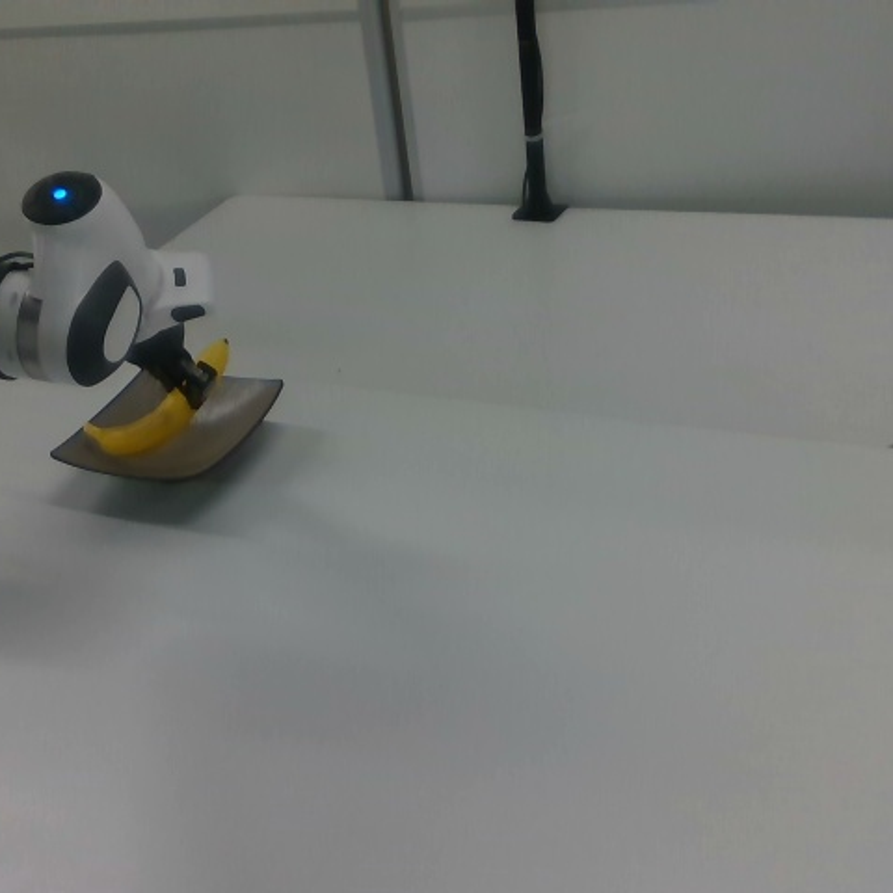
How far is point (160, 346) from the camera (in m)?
1.140
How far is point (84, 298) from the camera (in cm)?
96.3
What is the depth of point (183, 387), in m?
1.226
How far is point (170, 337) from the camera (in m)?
1.144
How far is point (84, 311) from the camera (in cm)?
96.0
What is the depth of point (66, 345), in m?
0.955
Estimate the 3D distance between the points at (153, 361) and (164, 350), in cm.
1.8
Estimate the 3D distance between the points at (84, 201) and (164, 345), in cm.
21.2
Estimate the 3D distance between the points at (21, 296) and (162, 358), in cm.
21.1
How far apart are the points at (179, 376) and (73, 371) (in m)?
0.252
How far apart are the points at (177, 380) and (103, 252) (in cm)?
25.5
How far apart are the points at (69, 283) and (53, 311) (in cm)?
2.8
